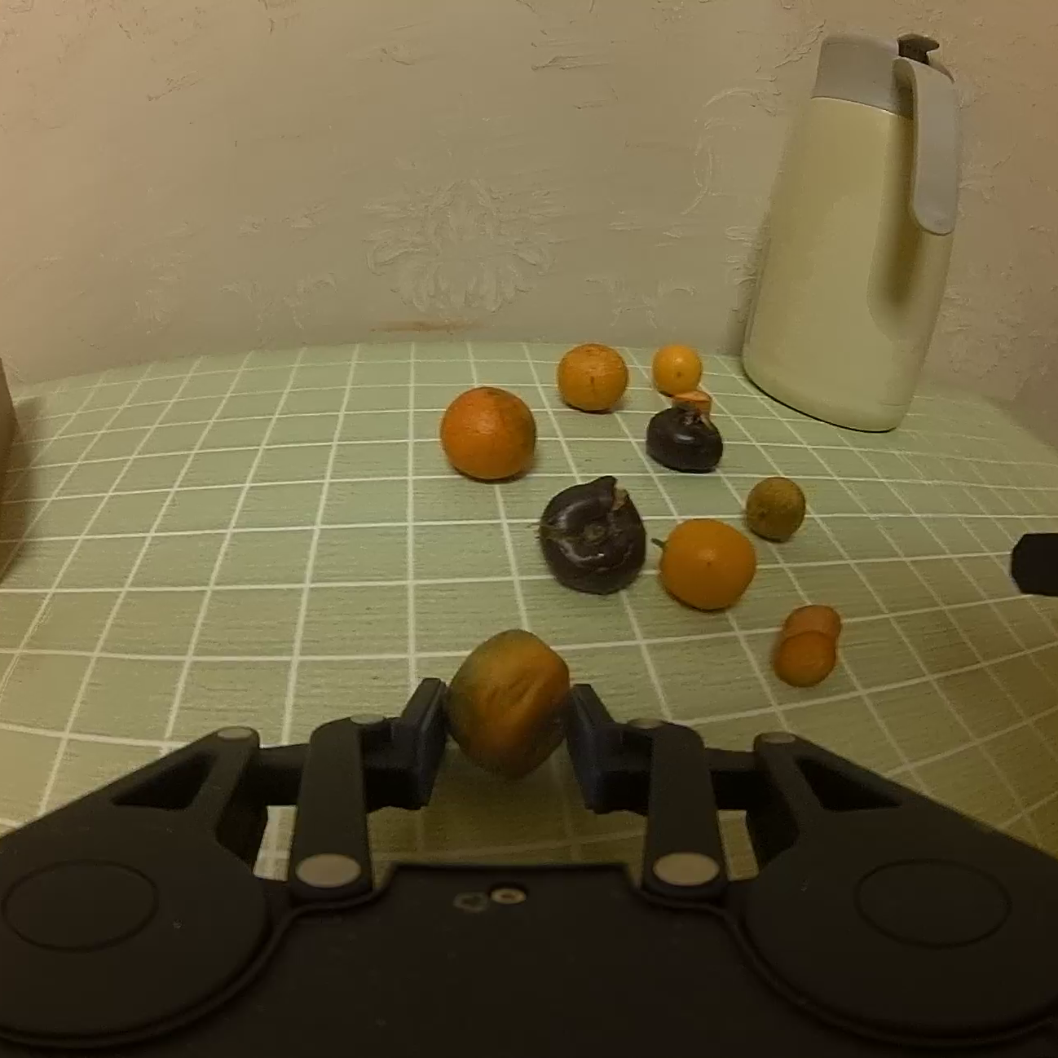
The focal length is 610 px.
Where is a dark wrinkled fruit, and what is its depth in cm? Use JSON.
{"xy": [592, 535], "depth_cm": 20.4}
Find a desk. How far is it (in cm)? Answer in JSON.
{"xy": [197, 571], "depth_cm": 20.6}
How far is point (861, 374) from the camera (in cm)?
32.0
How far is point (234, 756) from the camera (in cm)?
8.5
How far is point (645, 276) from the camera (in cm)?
40.6
